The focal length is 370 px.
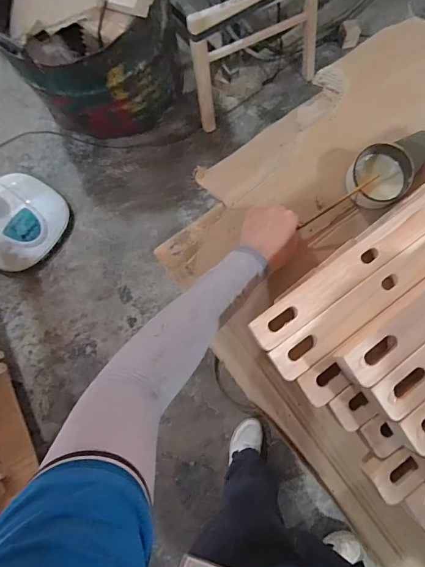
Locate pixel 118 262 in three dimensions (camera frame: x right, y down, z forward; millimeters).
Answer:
(-331, -79, 1375)

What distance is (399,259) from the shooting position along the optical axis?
356mm

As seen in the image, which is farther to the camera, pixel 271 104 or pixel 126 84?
pixel 271 104

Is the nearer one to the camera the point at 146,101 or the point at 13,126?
the point at 146,101

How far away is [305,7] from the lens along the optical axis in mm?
1212

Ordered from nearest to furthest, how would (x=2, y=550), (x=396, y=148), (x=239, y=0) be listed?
(x=2, y=550) → (x=396, y=148) → (x=239, y=0)

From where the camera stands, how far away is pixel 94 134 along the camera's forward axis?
1.408 m

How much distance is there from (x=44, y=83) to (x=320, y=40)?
3.494 ft

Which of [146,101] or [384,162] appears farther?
[146,101]

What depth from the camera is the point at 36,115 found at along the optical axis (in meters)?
1.498

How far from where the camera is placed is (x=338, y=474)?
465mm

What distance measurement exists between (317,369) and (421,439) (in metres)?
0.100

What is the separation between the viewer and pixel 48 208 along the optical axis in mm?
1384

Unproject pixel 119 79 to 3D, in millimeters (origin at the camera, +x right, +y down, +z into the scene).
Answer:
(-288, -646, 1197)

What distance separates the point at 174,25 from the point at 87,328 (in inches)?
44.07

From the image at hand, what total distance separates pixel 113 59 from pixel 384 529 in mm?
1310

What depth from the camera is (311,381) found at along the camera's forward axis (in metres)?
0.337

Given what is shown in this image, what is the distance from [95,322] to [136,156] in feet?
2.118

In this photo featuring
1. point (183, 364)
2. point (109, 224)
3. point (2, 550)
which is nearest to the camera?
point (2, 550)

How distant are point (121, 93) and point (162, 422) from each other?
42.77 inches

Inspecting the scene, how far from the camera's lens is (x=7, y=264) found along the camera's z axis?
1.358 metres

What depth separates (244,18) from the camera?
1186 mm

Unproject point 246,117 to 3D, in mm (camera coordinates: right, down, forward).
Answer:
(141, -662, 1460)
